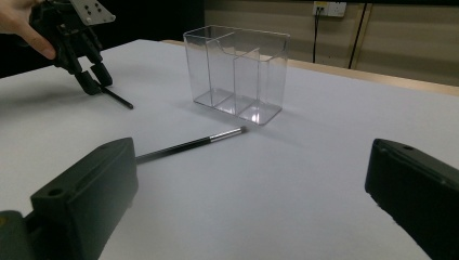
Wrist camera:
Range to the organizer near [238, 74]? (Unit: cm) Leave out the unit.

28.0

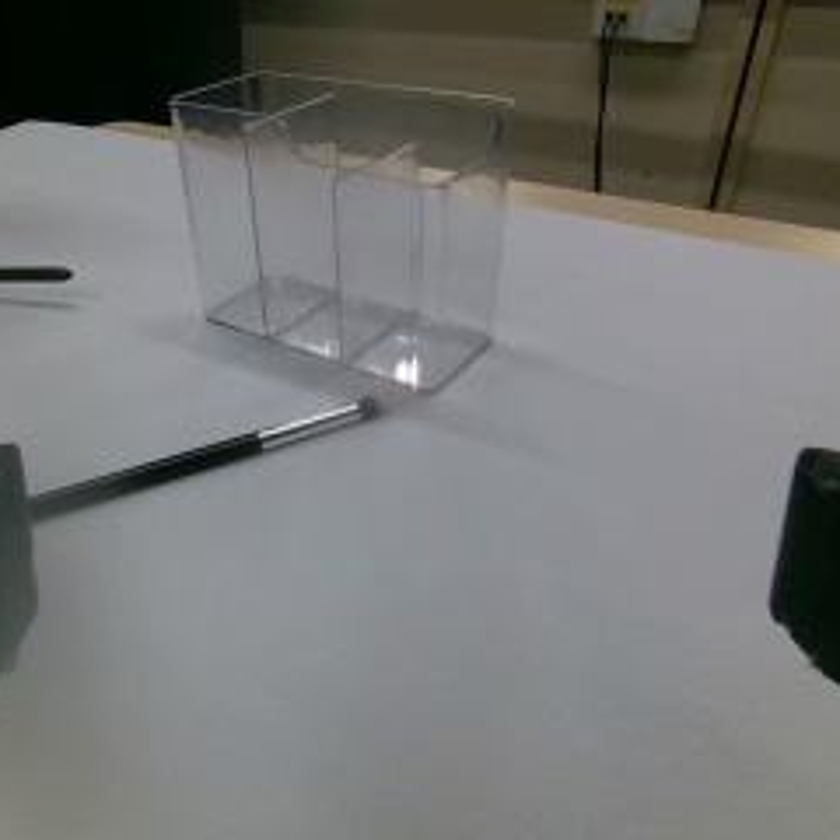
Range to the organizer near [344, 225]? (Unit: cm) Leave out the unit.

28.1

